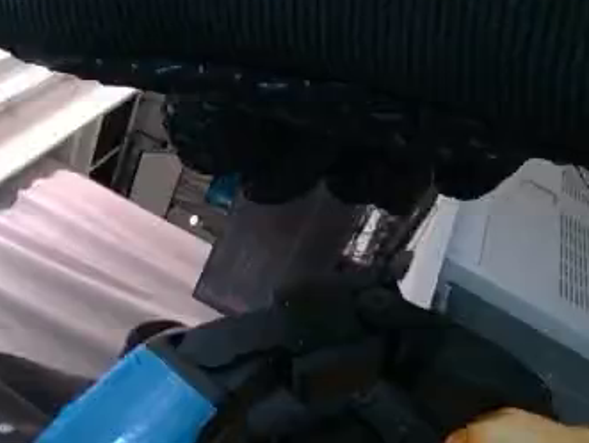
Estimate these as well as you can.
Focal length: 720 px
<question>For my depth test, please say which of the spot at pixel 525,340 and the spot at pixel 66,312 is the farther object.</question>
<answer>the spot at pixel 66,312</answer>
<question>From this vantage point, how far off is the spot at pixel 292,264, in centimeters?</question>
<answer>about 219 cm</answer>
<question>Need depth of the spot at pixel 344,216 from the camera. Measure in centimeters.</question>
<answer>about 208 cm</answer>
